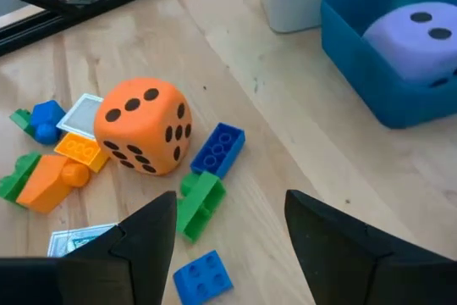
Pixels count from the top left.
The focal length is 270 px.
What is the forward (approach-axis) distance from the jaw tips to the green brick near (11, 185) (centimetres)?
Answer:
18.2 centimetres more.
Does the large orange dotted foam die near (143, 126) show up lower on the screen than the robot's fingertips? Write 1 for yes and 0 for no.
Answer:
0.
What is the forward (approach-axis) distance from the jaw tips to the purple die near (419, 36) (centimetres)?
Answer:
16.6 centimetres more.
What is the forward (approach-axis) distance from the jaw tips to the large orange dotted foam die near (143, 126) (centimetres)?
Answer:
15.0 centimetres more.
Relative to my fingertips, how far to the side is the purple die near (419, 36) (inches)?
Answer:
7.2 inches right to line up with the purple die near (419, 36).
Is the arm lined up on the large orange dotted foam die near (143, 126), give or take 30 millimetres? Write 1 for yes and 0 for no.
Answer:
0
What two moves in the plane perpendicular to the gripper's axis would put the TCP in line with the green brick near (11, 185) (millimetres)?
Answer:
The sideways and vertical offset from the gripper's axis to the green brick near (11, 185) is 233 millimetres left and 87 millimetres down.
